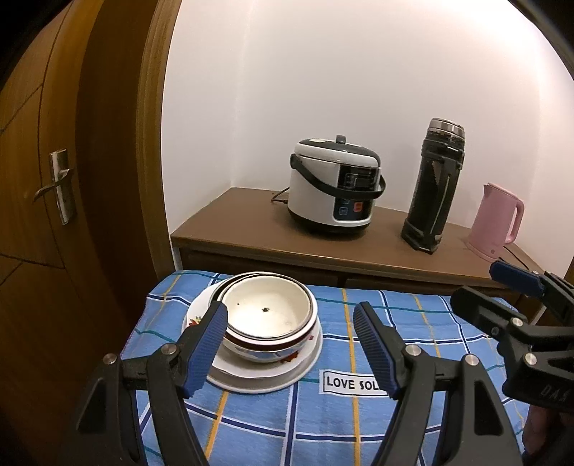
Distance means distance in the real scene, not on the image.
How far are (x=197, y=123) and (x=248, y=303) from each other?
1.404 feet

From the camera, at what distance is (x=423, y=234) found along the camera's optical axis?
467 mm

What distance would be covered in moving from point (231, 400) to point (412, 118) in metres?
0.891

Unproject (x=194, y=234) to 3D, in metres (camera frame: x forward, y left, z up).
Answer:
(0.446, 0.204, 0.027)

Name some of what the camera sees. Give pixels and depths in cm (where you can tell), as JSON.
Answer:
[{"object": "blue checked cloth", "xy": [323, 423], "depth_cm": 19.0}, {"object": "tall dark flask", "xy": [436, 186], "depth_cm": 41.2}, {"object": "white rice cooker", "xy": [335, 186], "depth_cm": 42.0}, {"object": "brown sideboard", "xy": [222, 229], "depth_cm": 47.6}, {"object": "bowls", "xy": [269, 315]}, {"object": "wooden door", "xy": [47, 179]}]

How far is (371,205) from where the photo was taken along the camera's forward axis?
480 millimetres

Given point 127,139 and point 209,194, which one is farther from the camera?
point 209,194

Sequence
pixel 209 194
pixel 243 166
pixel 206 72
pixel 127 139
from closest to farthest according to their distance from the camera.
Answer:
pixel 127 139 < pixel 206 72 < pixel 209 194 < pixel 243 166

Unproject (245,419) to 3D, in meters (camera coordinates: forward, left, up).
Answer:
(0.187, 0.048, -0.193)

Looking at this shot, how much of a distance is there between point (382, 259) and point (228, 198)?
0.483 m

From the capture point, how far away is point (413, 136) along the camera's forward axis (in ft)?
2.027

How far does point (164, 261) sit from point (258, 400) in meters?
0.333

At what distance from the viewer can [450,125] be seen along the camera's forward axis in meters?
0.353

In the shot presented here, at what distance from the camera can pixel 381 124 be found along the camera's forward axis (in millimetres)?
619

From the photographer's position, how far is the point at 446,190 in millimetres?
386

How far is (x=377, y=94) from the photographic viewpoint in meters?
0.567

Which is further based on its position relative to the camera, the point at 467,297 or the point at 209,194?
the point at 209,194

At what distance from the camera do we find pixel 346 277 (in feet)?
1.458
